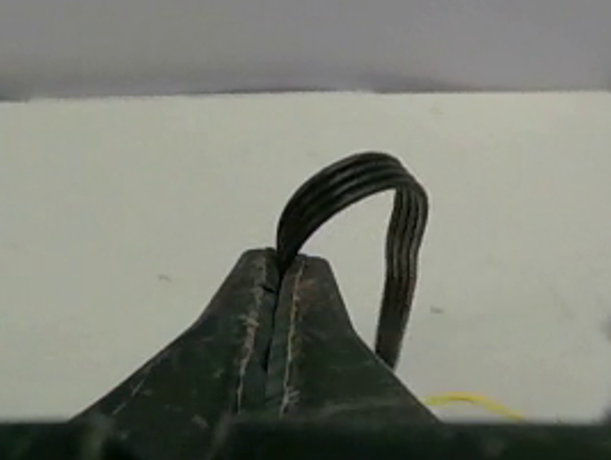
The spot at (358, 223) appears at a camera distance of 72.2 centimeters.
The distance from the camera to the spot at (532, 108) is 84.6 centimeters.
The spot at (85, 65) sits 70.4 centimeters from the camera.
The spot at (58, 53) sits 68.5 centimeters from the camera.
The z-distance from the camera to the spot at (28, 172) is 67.6 centimeters.
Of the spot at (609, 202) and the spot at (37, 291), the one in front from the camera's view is the spot at (37, 291).
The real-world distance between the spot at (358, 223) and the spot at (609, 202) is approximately 24.7 centimeters.
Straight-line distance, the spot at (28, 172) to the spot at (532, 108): 46.2 centimeters.
